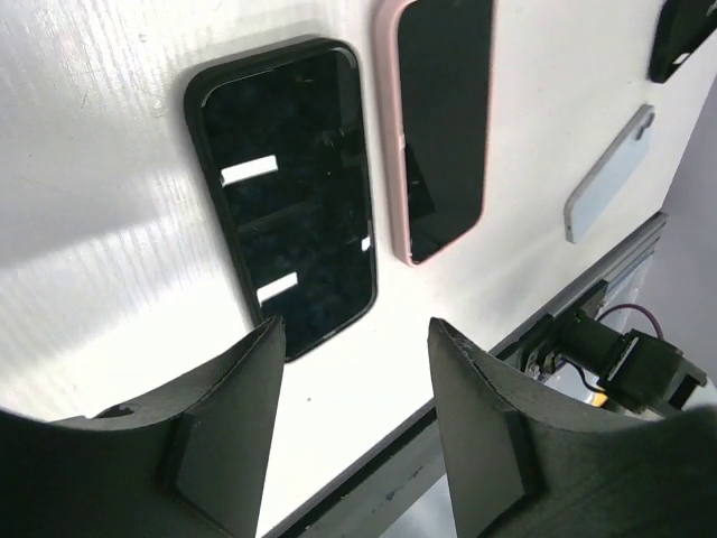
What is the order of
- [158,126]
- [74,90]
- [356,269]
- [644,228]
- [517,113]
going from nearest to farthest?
[74,90] < [158,126] < [356,269] < [517,113] < [644,228]

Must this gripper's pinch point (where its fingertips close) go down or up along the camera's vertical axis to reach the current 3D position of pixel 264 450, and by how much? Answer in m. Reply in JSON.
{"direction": "down", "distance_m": 0.030}

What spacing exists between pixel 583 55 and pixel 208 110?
28.9cm

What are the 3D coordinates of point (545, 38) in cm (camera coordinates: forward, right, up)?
(27.7, 11.7, 15.1)

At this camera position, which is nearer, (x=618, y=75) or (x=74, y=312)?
(x=74, y=312)

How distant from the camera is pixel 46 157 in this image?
135 mm

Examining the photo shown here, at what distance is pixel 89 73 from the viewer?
13.3cm

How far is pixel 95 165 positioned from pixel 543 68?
0.28 meters

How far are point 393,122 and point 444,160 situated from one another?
0.157 ft

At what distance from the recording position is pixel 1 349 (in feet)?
0.50

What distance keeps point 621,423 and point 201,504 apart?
6.8 centimetres

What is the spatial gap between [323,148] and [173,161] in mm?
62

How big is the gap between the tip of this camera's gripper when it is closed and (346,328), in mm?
110

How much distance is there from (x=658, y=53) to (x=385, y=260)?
0.34 meters

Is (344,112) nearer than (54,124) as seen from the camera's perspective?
No

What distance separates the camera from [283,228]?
0.647 ft

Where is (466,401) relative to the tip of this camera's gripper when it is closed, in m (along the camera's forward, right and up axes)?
(-0.051, 0.025, -0.011)

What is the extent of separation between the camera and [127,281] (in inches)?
6.70

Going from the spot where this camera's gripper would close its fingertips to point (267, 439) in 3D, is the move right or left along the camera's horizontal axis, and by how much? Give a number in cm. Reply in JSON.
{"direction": "left", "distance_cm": 2.5}

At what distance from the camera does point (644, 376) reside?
1.600 ft

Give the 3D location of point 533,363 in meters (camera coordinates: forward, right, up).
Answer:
(0.542, 0.214, -0.108)

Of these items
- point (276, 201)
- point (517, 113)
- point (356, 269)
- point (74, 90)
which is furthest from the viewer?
point (517, 113)

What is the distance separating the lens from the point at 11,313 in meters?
0.15

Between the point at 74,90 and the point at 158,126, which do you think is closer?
the point at 74,90

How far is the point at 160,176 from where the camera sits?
0.527 feet

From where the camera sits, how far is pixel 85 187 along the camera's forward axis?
0.15m

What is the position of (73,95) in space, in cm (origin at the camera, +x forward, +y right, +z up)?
(13.3, -8.8, 5.5)
